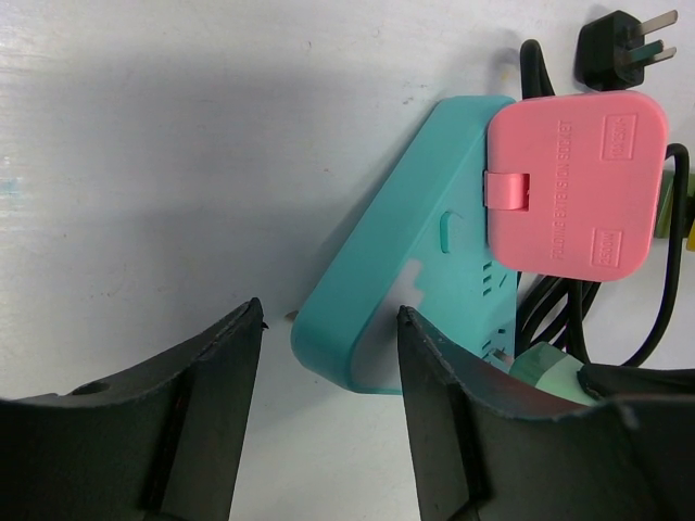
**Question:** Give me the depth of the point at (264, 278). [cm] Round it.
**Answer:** Around 17 cm.

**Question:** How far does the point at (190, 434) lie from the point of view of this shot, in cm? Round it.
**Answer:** 8 cm, roughly.

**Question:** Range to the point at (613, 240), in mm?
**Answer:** Approximately 146 mm.

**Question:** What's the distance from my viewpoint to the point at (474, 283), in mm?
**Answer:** I'd say 178 mm.

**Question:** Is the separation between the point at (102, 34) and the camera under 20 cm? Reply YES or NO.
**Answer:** YES.

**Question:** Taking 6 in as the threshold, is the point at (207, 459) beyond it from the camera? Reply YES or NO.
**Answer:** NO.

